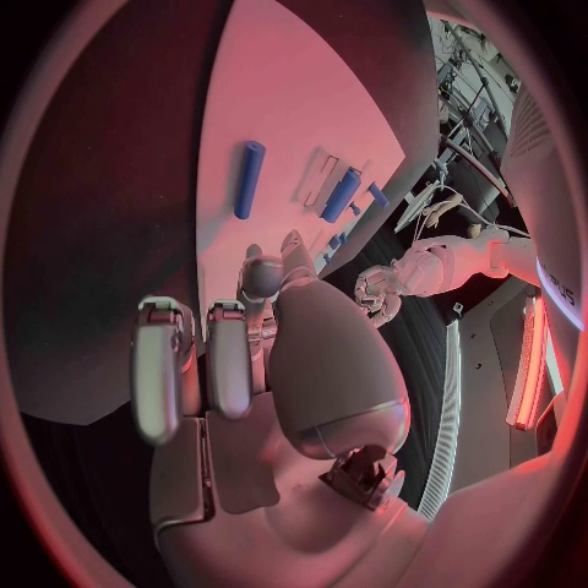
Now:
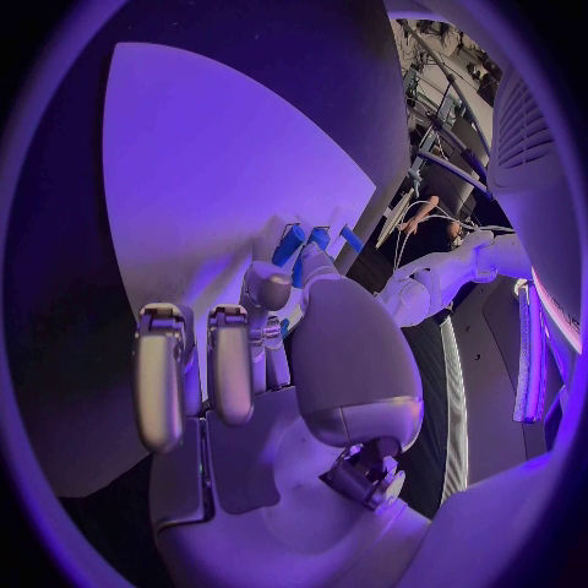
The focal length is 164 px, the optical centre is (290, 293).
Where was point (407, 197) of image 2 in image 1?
[431, 188]
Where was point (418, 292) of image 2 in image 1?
[433, 263]
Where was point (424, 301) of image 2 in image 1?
[438, 274]
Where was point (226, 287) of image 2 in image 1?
[281, 192]
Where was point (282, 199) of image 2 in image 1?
[335, 133]
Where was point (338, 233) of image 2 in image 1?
[367, 187]
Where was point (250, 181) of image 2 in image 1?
[319, 110]
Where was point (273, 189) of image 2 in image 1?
[331, 123]
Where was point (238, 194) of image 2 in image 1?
[310, 115]
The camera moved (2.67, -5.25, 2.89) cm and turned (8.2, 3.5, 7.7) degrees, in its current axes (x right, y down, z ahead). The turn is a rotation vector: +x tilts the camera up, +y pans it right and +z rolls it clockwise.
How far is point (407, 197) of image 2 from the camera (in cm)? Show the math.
Match in image 1: (431, 188)
Lens distortion: too large to triangulate
Estimated depth ~ 120.2 cm
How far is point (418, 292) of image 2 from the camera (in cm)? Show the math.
Match in image 1: (433, 263)
Lens distortion: too large to triangulate
Estimated depth ~ 29.7 cm
